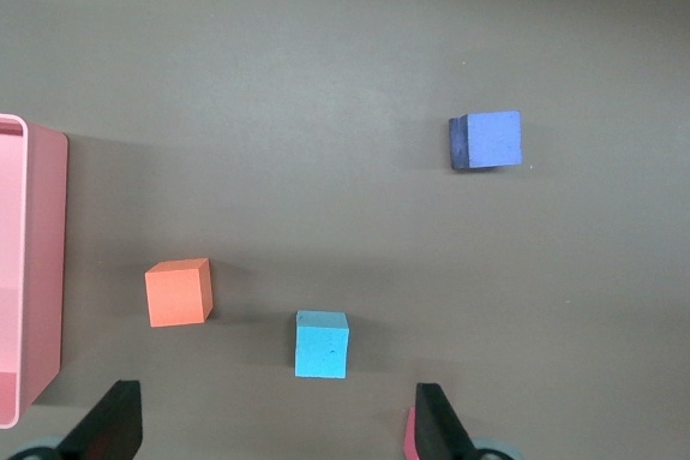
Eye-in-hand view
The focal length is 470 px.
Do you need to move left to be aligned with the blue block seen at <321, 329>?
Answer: no
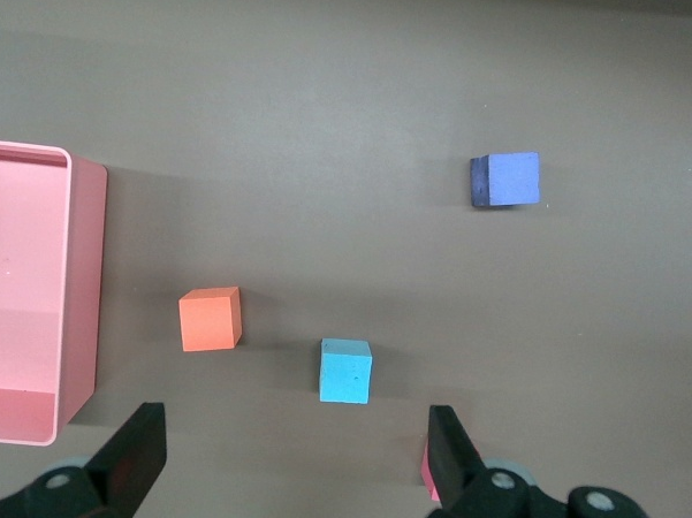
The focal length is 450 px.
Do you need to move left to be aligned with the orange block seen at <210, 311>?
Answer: yes
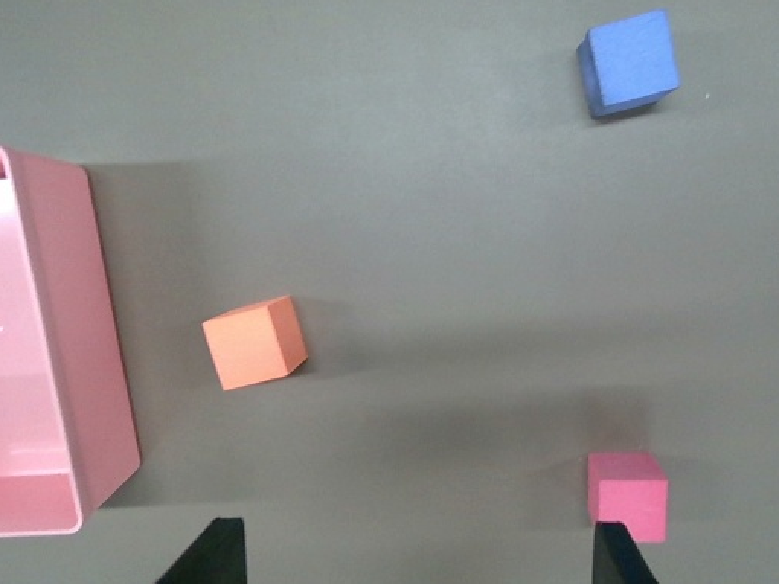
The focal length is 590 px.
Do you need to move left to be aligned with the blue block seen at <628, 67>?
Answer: no
